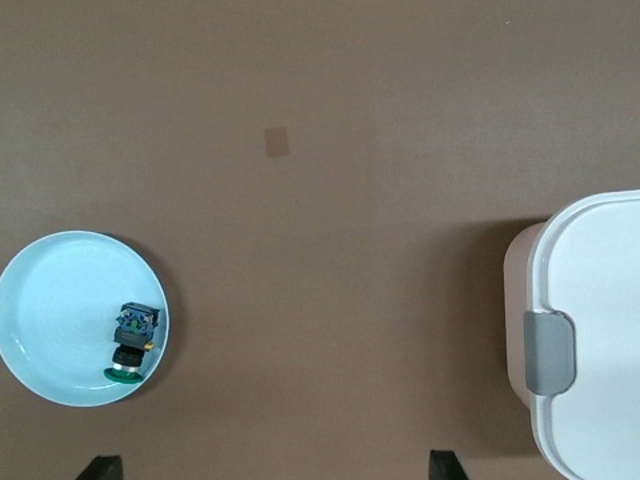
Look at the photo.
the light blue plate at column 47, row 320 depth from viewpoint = 53.9 centimeters.
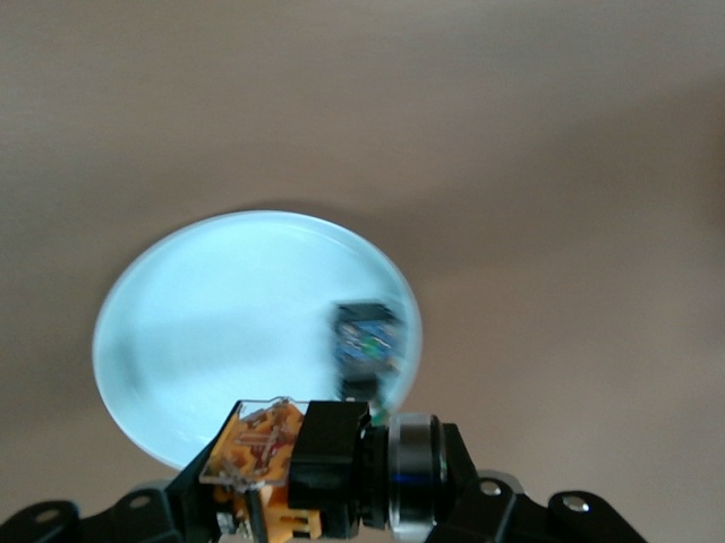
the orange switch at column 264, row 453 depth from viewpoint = 12.3 centimeters.
